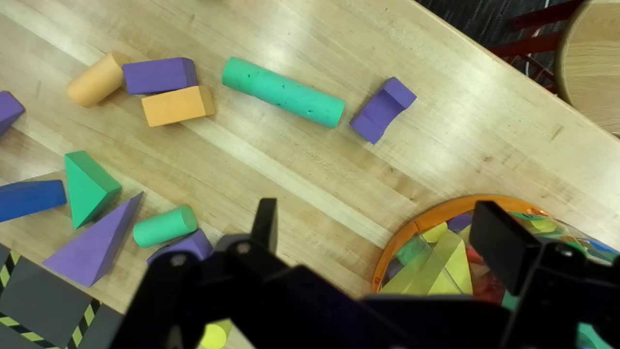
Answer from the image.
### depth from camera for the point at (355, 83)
46.4cm

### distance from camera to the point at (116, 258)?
52.5cm

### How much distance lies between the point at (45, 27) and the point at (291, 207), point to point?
40.3cm

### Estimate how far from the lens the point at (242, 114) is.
47.8cm

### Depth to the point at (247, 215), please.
50.1cm

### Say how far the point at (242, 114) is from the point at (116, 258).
28.7cm

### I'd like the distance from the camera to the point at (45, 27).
46.8cm

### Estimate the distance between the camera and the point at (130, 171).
50.0cm

